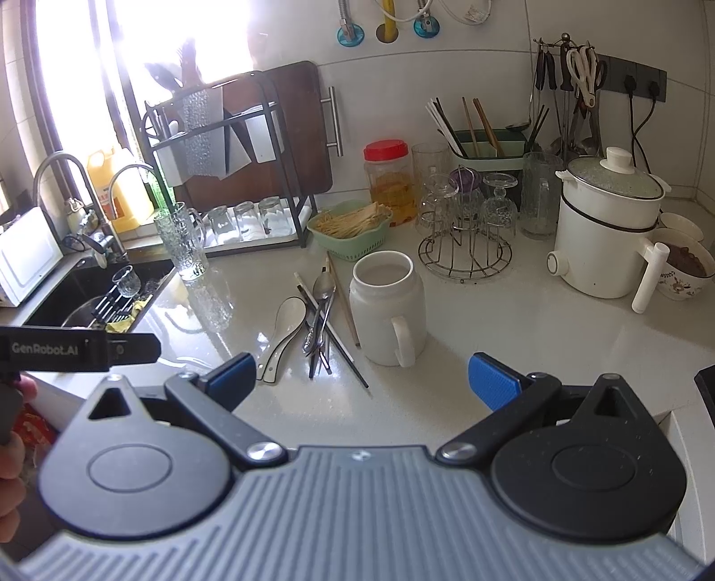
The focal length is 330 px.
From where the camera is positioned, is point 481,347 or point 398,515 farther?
point 481,347

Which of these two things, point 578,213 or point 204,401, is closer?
point 204,401

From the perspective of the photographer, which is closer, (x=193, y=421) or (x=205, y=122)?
(x=193, y=421)

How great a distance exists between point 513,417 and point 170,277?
2.587ft

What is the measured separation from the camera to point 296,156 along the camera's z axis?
2.183ft

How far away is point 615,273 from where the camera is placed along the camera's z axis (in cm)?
38.3

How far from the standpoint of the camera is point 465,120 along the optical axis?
2.094ft

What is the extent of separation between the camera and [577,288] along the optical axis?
44.2 centimetres

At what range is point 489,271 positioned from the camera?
52.5 cm

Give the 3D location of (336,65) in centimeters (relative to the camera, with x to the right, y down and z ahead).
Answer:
(-5.3, -44.5, 59.7)

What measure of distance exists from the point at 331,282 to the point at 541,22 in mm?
702

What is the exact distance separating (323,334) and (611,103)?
2.661ft

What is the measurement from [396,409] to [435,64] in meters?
0.64

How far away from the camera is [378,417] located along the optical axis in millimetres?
350

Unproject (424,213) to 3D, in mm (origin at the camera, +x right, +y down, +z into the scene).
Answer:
(109, -108, 558)

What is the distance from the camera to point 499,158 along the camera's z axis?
571 mm

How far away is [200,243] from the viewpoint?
0.67 meters

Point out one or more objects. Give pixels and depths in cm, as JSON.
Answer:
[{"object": "white electric pot", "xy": [603, 233], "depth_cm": 36.3}]
